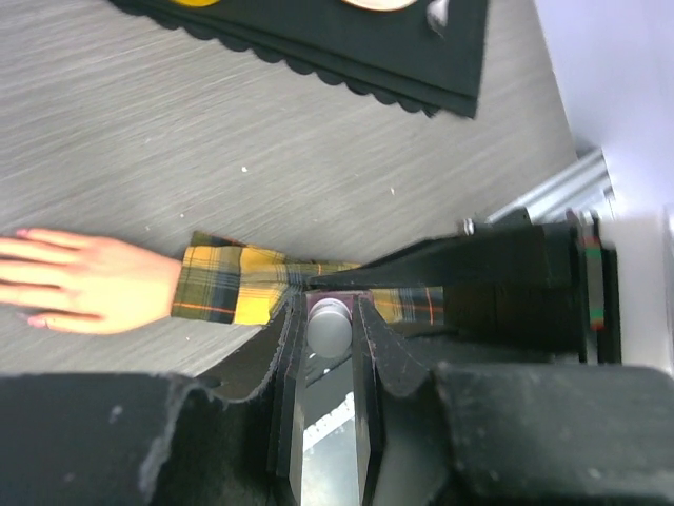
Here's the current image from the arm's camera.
distance from camera to the spot at pixel (77, 174) (cm)?
Answer:
The camera is 37.5 cm from the spot at pixel (77, 174).
How far off is the spot at pixel (359, 236) from the nails at (25, 233) (cm)?
Answer:
Estimated: 33.2 cm.
Give me the depth of the nails at (25, 233). Answer in cm.
Answer:
Somewhere near 35.3 cm.
How far do you reckon the spot at pixel (77, 174) is from the spot at pixel (434, 311) (cm)?
Answer:
The distance is about 38.9 cm.
what is distance of the spot at pixel (632, 58) to the camera
Answer in cm.
Answer:
Looks like 56.9 cm.
Taking depth into account, what's the distance between the spot at pixel (295, 91) and the spot at pixel (372, 144) (cm)?
Answer:
Close to 11.1 cm.
So how far away from us is the spot at pixel (337, 299) in this picture (cm)?
Answer:
14.9 cm, roughly.
Checking: how far is the spot at pixel (295, 91) from my camera right now (cm)?
Answer:
Somewhere near 46.0 cm.
